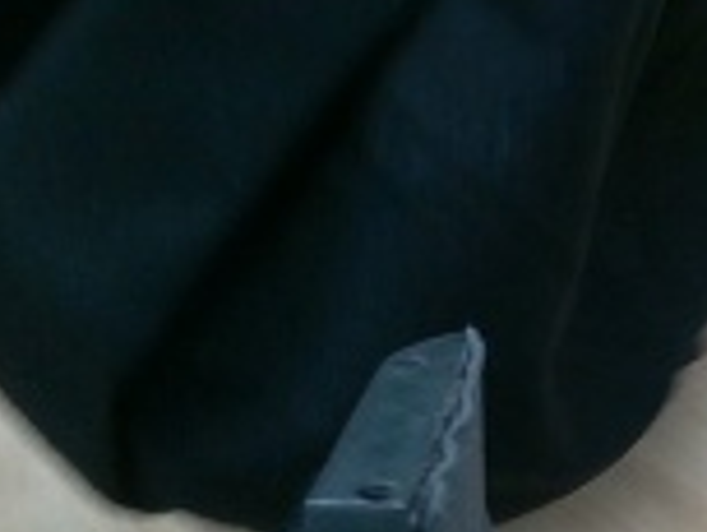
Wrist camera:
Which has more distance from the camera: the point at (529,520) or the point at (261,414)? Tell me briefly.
That's the point at (529,520).

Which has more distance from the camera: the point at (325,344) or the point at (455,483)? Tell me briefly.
That's the point at (325,344).

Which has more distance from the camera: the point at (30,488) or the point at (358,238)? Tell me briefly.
That's the point at (30,488).

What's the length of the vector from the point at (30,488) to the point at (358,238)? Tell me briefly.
I'd say 169 mm.

